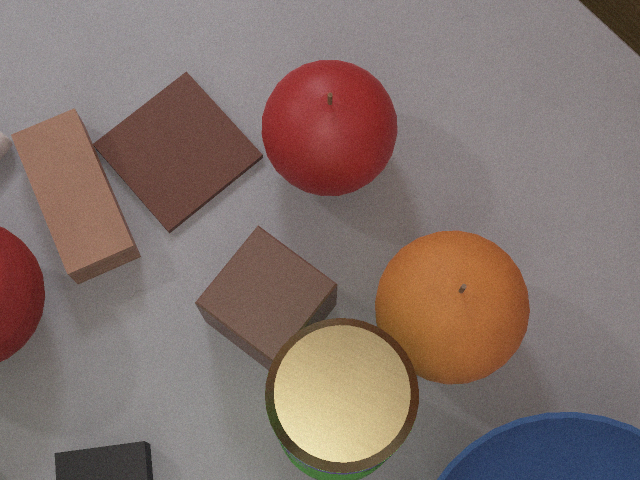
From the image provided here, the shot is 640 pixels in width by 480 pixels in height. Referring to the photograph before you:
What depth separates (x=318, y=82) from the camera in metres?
0.517

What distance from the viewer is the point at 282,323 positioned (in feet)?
1.633

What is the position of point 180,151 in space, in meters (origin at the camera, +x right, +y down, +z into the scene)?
(-0.081, -0.051, 0.574)

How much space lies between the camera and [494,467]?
0.508 metres

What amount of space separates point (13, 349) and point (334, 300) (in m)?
0.170

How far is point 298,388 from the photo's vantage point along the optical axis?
0.419 meters

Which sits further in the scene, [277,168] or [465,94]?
[465,94]

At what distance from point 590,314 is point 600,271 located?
0.026 meters

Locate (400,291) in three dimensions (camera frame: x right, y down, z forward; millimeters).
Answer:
(40, 26, 490)

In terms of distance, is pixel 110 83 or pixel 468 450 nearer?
pixel 468 450

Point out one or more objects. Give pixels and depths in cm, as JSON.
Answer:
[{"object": "cube", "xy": [266, 297], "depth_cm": 50.2}, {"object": "tile", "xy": [178, 151], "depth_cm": 57.4}]

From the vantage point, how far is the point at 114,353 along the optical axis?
54.6 centimetres

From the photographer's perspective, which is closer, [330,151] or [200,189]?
[330,151]

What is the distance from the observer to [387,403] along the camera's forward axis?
0.417 meters

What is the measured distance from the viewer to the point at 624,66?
1.948 ft

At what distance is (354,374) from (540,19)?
29.0 cm

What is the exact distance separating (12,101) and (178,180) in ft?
0.374

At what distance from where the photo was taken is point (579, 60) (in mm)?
595
